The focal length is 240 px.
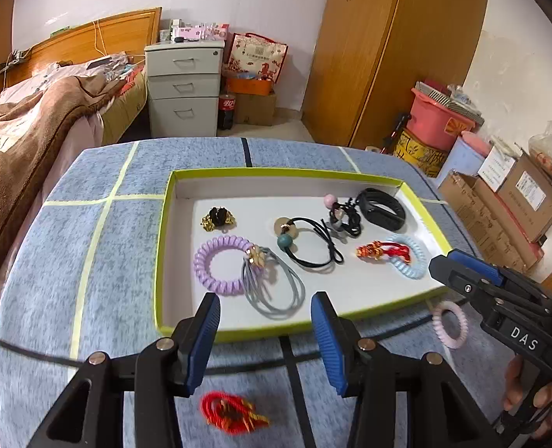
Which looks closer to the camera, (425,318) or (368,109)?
(425,318)

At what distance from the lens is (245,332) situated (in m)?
0.127

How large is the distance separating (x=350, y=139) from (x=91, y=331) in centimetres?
114.7

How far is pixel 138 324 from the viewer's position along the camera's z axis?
5.34 inches

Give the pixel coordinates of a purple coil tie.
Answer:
[221, 263]

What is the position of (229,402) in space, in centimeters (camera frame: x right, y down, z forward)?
(-2.6, 10.3, 10.9)

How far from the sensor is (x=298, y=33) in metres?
1.241

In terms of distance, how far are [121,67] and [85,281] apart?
1.405m

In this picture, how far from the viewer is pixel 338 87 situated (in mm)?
1080

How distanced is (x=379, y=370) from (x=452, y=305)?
0.664ft

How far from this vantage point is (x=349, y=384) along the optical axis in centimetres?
6.0

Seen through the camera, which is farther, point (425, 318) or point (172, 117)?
point (172, 117)

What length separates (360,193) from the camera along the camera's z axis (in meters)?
0.260

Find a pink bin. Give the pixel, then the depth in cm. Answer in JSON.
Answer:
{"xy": [439, 121], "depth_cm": 76.2}

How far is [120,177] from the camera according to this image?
0.766ft

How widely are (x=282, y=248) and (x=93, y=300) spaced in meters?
0.161

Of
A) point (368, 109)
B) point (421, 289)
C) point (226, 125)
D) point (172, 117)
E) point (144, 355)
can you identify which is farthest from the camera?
point (226, 125)

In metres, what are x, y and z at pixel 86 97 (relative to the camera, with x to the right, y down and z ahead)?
(-0.730, -0.518, 0.616)

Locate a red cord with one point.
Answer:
(231, 416)

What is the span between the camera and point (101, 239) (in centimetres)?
17.3

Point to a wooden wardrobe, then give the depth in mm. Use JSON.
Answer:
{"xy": [392, 55], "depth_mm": 719}
